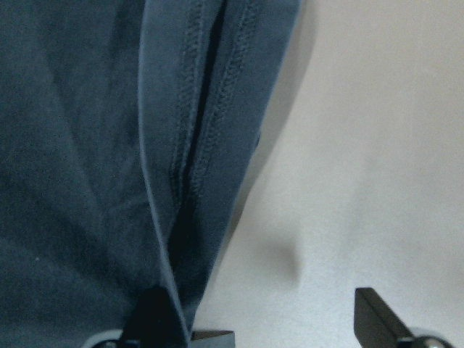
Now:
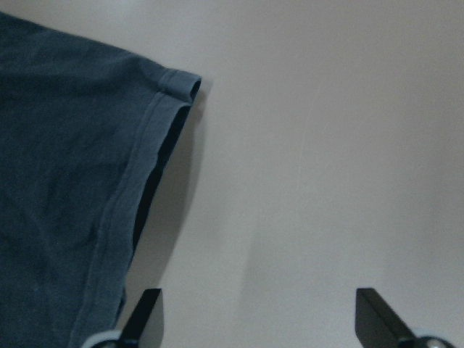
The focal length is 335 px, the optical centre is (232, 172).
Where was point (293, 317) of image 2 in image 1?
[405, 209]
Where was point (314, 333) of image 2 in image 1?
[426, 228]
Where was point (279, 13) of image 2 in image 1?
out of view
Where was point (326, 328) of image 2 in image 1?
[438, 223]
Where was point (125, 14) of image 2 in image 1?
out of view
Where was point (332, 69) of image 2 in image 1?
out of view
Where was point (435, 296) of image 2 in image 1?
out of view
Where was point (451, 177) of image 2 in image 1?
out of view
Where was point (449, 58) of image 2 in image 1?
out of view
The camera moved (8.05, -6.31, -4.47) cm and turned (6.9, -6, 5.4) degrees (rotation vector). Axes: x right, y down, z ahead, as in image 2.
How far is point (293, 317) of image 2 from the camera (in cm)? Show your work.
Same point in image 1: (405, 209)
Lens distortion: small
Corrected for the turn = (405, 209) rotated by (-6.9, 6, -5.4) degrees = (461, 235)
Disparity in x = 461 − 293 = 168 px
Pixels from centre = 461 − 232 = 229 px
Depth = (focal length × move right − pixels from centre × move ahead) ÷ disparity = (335 × 8.05 − 229 × (-4.47)) ÷ 168 = (2696.75 − (-1023.63)) ÷ 168 = 3720.38 ÷ 168 = 22.1 cm
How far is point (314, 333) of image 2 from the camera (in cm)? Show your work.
Same point in image 1: (426, 228)
Lens distortion: small
Corrected for the turn = (426, 228) rotated by (-6.9, 6, -5.4) degrees = (489, 254)
Disparity in x = 489 − 314 = 175 px
Pixels from centre = 489 − 232 = 257 px
Depth = (focal length × move right − pixels from centre × move ahead) ÷ disparity = (335 × 8.05 − 257 × (-4.47)) ÷ 175 = (2696.75 − (-1148.79)) ÷ 175 = 3845.54 ÷ 175 = 22.0 cm
